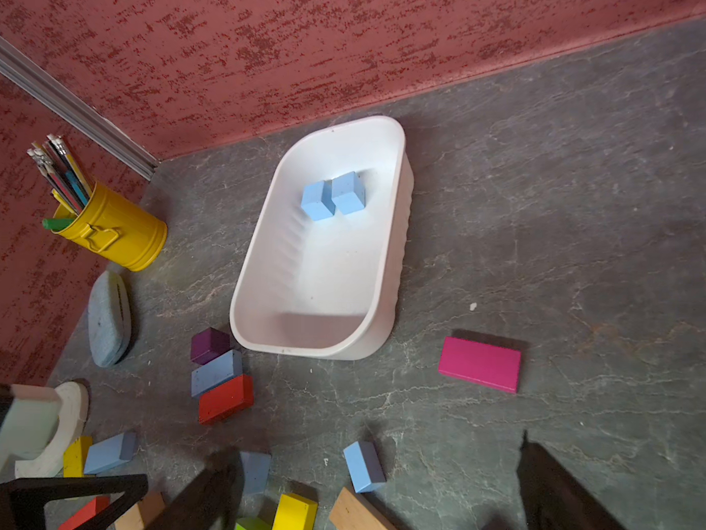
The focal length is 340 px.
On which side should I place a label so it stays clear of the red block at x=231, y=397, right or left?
Right.
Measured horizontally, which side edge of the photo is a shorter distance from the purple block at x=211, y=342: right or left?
Left.
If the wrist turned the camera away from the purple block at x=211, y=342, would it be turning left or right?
Right.
